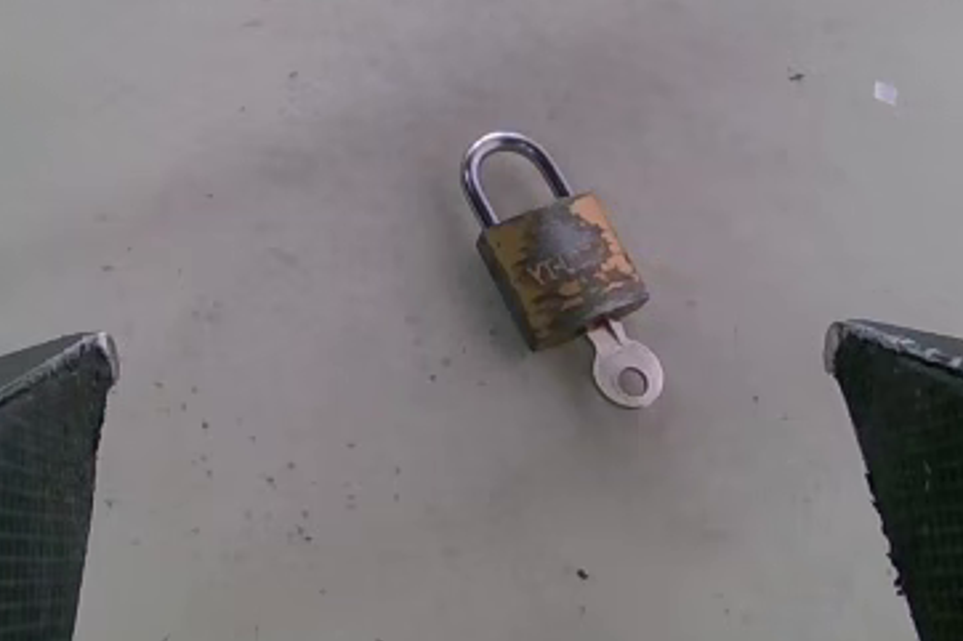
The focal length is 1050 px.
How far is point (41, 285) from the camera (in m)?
0.18
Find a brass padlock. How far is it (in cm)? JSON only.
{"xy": [567, 277], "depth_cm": 18.1}
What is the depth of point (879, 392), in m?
0.09
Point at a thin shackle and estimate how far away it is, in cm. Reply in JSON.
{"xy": [501, 142], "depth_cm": 19.9}
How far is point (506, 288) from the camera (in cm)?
18.5
